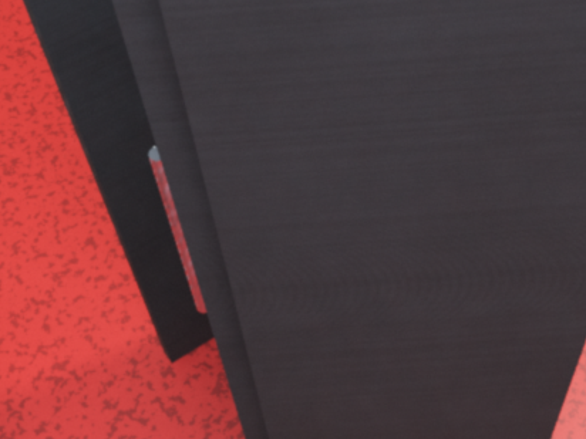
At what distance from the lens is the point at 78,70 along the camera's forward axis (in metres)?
0.552

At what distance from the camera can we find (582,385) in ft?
2.533

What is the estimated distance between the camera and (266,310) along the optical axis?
36.7 cm

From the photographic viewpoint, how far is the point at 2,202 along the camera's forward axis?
96.2cm

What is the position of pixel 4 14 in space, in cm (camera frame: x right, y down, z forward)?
(-36.0, -25.6, 115.7)

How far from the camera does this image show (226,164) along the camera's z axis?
11.68 inches

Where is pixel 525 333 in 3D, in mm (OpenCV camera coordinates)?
(102, 50, 386)

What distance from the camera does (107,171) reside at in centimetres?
61.8

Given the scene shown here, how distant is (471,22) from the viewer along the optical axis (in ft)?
0.828

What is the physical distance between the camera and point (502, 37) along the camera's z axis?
257 millimetres

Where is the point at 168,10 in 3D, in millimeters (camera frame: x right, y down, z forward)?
(-34, -57, 248)

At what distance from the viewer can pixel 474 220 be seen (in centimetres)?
32.3
